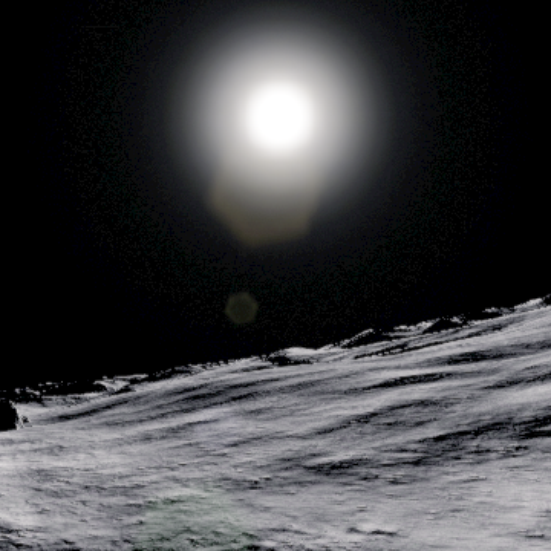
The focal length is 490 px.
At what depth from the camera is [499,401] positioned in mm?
44330

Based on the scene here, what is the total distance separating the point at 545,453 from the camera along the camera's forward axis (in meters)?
28.4

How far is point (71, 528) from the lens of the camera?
25917 mm

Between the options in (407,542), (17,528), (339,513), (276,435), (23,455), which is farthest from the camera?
(23,455)

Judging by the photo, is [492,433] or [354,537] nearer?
[354,537]

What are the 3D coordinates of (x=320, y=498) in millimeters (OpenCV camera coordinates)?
(2588, 12964, 26533)

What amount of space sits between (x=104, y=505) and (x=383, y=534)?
754 inches

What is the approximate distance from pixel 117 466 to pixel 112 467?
26.0 inches

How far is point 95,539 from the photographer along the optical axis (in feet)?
78.7

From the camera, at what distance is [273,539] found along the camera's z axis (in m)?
21.6

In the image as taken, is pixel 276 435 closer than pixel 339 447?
No

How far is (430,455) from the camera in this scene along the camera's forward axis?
32.6 metres

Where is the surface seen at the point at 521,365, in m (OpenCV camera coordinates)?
(31.09, 12.35, 64.48)

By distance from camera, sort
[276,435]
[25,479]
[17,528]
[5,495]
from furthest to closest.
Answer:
[276,435]
[25,479]
[5,495]
[17,528]

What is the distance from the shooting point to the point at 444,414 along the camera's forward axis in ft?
143

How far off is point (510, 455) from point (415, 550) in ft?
45.1

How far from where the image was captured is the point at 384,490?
87.1 ft

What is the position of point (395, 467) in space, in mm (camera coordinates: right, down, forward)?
(7756, 12754, 30826)

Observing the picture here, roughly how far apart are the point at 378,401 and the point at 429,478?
28368 mm

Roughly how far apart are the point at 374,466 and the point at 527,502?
37.4 ft

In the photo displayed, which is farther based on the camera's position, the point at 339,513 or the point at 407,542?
the point at 339,513

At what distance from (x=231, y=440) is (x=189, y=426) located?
1907 centimetres

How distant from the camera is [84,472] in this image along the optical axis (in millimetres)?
40879
